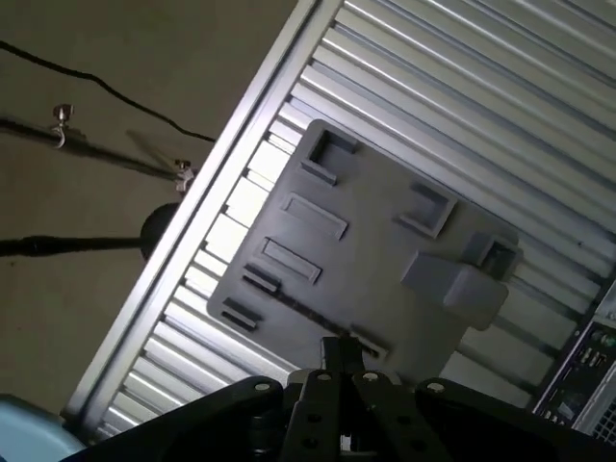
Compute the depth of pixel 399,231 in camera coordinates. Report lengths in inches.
Maybe 13.5 inches.
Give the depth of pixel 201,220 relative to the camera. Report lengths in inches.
Close to 14.1 inches.
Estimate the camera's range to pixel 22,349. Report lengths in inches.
The depth is 46.9 inches.
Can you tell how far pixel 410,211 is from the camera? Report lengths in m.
0.343 meters, roughly.
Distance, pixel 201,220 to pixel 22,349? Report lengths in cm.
roughly 121.9 centimeters
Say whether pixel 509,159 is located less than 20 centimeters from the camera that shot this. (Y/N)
N
